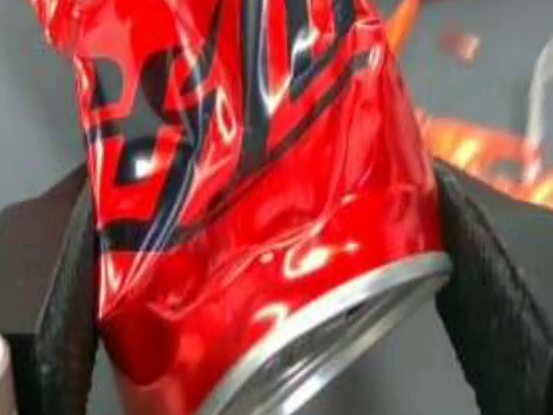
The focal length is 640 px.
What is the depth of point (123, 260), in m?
0.104
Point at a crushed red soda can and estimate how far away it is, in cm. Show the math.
Location: (262, 181)
Endpoints: (77, 96), (368, 2)
Span in pixels = sqrt((368 - 77)^2 + (96 - 2)^2) = 306 px
Physical span ≈ 5.3 cm
Depth = focal length * physical span / span in pixels = 640 * 5.3 / 306 = 11.1 cm
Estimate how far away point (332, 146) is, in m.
0.103
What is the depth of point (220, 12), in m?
0.108
